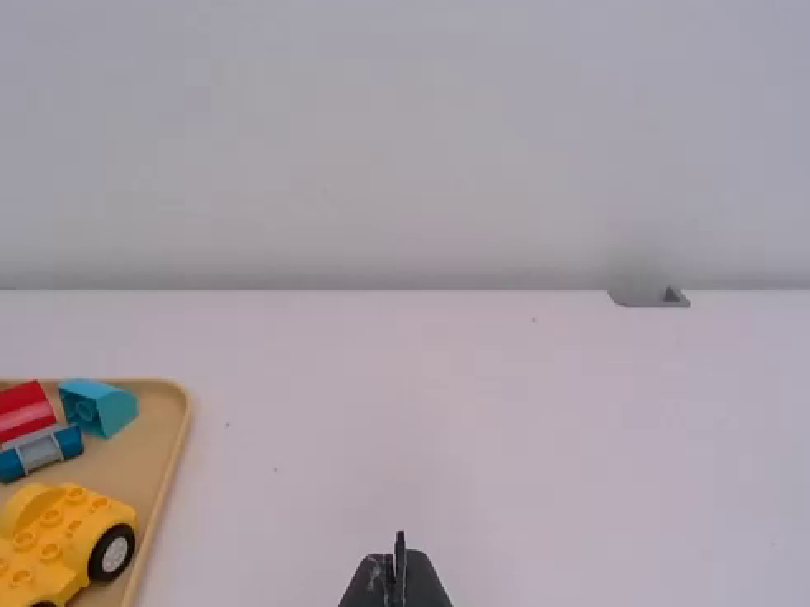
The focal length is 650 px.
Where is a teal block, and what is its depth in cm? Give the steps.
Location: (103, 408)
Edges: (59, 395), (133, 420)
Span in the image = √((133 - 59)² + (420 - 395)²) = 78 px
Actual span ≈ 4.5 cm
Depth = focal length × actual span / span in the image = 650 × 4.5 / 78 = 37.5 cm
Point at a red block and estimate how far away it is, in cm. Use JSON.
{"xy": [18, 408], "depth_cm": 37.6}
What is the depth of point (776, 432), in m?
0.412
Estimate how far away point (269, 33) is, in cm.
48.0
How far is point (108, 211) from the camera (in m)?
0.550
